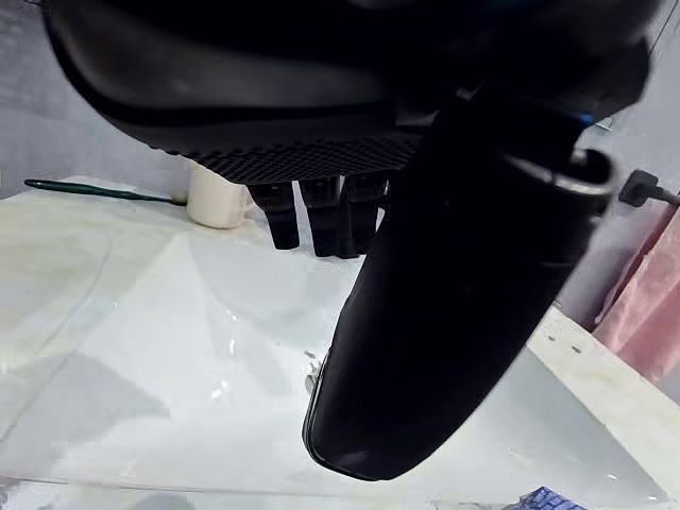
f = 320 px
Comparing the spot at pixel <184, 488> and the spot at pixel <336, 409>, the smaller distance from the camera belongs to the spot at pixel <336, 409>.
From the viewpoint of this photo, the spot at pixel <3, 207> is 12.9 inches away.
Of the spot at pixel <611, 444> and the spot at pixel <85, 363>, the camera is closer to the spot at pixel <85, 363>.
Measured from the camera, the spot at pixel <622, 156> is 21.8 inches away.
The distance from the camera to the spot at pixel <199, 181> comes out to 15.9 inches.
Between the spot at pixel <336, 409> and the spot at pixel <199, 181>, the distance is 16.2 inches.
